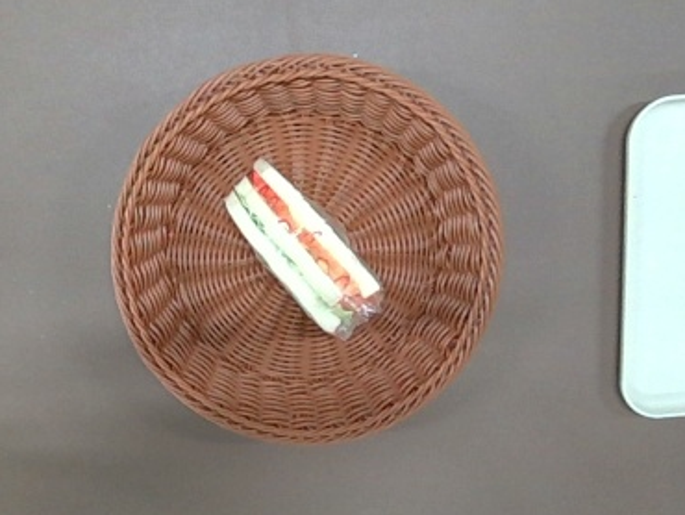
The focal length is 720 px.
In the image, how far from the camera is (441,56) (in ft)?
1.925

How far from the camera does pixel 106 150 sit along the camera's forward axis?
57.0 centimetres

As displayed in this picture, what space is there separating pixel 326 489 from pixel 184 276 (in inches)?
8.97

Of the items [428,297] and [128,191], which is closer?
[128,191]

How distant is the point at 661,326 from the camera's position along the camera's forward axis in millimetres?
632

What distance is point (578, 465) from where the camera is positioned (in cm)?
64.4

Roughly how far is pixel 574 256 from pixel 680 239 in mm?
87

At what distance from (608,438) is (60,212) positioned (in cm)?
50.8

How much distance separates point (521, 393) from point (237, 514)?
0.888 ft

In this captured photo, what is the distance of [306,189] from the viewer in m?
0.566

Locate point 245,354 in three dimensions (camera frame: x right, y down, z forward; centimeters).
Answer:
(-8.1, 8.1, 59.0)

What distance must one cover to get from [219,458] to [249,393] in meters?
0.079

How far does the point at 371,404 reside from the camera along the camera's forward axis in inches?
22.80

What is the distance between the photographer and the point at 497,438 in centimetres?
63.4

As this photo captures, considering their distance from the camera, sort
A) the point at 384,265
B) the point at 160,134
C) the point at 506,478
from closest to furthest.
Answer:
the point at 160,134 < the point at 384,265 < the point at 506,478

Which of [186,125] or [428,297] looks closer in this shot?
[186,125]

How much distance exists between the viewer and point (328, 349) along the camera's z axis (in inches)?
23.53

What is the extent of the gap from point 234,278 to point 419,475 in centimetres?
24.0

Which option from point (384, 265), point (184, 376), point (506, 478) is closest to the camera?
point (184, 376)

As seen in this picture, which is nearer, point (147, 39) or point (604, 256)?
point (147, 39)

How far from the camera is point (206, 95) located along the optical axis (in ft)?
1.698

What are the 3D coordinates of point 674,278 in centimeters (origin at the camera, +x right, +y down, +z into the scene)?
(27.5, 1.9, 62.8)

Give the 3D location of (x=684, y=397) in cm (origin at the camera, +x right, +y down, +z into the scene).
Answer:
(29.3, 12.2, 64.3)
